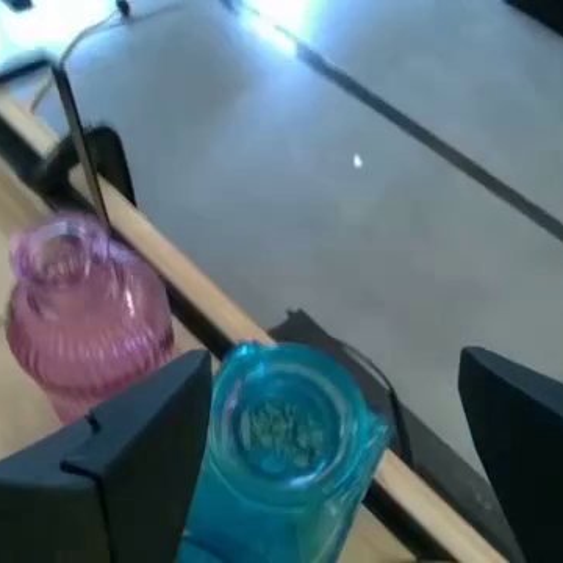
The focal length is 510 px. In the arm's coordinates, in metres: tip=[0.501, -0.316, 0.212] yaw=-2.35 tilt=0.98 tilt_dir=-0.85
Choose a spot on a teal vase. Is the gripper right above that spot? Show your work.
Teal vase: pixel (283, 430)
Going straight down, the gripper lands at: (318, 431)
Error right in the image ≈ -0.010 m
Error up in the image ≈ 0.000 m
Image right, in the arm's axes = (cos(yaw), sin(yaw)) = (cos(-2.35), sin(-2.35)) = (-0.703, -0.711)
Image up, in the arm's axes = (-sin(yaw), cos(yaw)) = (0.711, -0.703)
Move = error right × image right + error up × image up = -0.010 × (-0.703, -0.711) + 0.000 × (0.711, -0.703) = (0.007, 0.007) m
New position = tip + move = (0.501, -0.316) + (0.007, 0.007) = (0.508, -0.309) m
Length of the move = √(0.007² + 0.007²) = 0.010 m
Lined up (within 0.02 m)? 0.010 < 0.02, so yes
